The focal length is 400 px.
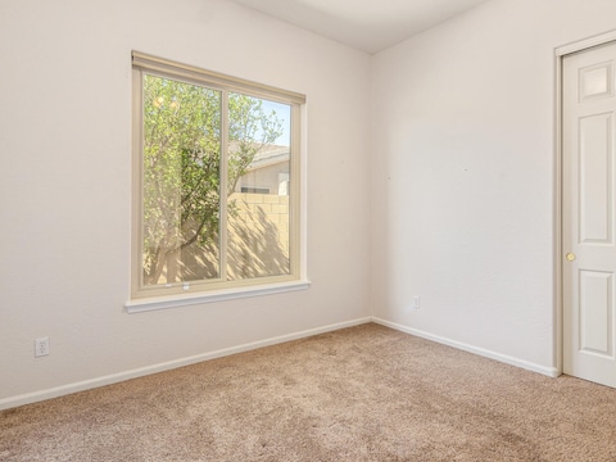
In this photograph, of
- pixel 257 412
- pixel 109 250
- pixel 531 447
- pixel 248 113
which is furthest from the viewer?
pixel 248 113

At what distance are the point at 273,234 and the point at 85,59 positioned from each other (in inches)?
75.9

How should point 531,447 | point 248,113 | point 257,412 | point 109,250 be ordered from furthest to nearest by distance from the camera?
point 248,113
point 109,250
point 257,412
point 531,447

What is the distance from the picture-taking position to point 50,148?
255 centimetres

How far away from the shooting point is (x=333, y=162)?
3.90 meters

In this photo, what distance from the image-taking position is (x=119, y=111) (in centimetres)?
278

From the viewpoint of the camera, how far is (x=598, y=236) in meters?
2.50

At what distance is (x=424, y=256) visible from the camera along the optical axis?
3.62 metres

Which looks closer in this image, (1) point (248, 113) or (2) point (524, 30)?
(2) point (524, 30)

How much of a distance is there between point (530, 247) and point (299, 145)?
7.13ft

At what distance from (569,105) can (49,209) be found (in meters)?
3.46

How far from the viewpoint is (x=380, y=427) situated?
212 cm

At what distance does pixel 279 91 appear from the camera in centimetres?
355

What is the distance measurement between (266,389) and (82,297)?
4.31ft

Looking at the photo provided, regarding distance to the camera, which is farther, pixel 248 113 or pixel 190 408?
pixel 248 113

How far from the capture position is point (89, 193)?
269cm

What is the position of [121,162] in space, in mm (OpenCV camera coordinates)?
(-1257, -470, 2799)

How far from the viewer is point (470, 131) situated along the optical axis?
318cm

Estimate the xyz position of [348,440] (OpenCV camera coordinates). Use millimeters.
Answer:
(208, 1045, 2012)

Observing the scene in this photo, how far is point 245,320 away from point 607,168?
2878 millimetres

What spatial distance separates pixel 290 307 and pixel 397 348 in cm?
100

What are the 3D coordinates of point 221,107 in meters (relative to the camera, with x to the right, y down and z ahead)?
(-0.71, -1.03, 3.33)

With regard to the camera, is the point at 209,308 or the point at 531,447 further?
the point at 209,308
